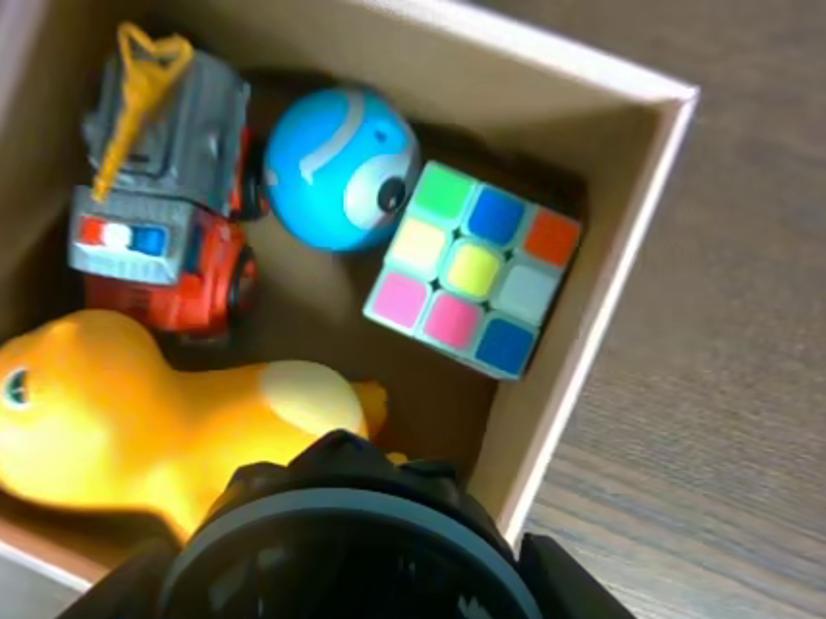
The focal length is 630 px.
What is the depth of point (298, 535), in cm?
7.5
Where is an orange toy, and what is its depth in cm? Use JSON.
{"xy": [110, 432], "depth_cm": 18.2}
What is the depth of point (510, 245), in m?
0.204
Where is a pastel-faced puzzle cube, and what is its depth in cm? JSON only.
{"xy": [483, 243], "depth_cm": 20.5}
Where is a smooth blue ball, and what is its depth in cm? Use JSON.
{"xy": [342, 161], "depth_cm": 20.3}
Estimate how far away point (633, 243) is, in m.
0.164
